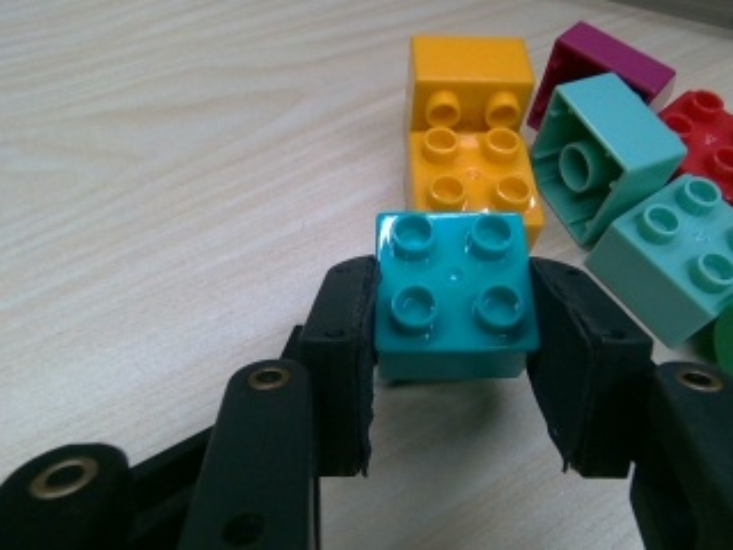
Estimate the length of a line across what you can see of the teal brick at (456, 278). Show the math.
Real span ≈ 3.2 cm
Edge pixels: (456, 214), (456, 379)
Apparent span = 379 - 214 = 165 px
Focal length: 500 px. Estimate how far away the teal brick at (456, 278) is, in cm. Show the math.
Depth = focal length · real span / apparent span = 500 · 3.2 / 165 = 9.7 cm
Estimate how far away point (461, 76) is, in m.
0.129
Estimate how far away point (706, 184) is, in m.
0.125
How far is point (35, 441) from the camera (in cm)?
10.7
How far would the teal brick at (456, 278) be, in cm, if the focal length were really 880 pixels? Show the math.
Depth = focal length · real span / apparent span = 880 · 3.2 / 165 = 17.1 cm
